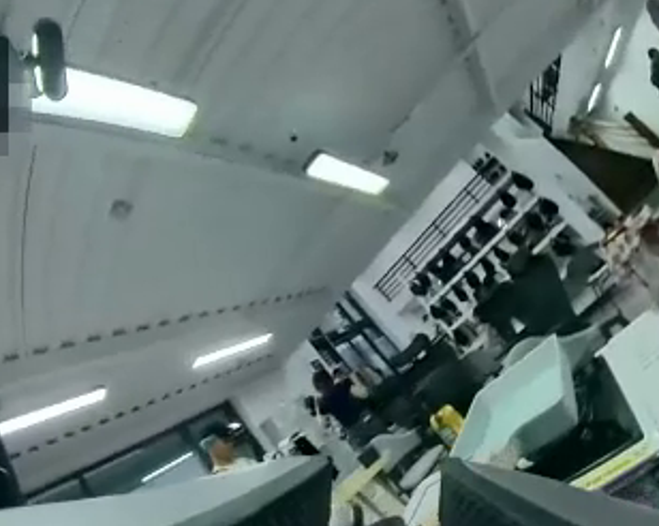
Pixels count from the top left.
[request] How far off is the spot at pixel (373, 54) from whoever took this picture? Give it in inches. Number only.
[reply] 90.3
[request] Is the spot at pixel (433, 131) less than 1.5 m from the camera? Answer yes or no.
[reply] No
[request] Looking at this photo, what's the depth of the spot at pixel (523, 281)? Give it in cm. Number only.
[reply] 193.3
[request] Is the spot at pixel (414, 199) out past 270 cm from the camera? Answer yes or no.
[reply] Yes
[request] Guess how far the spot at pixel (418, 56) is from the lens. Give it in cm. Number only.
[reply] 254.6
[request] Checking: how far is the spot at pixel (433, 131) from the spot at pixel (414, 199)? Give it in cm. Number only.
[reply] 110.2
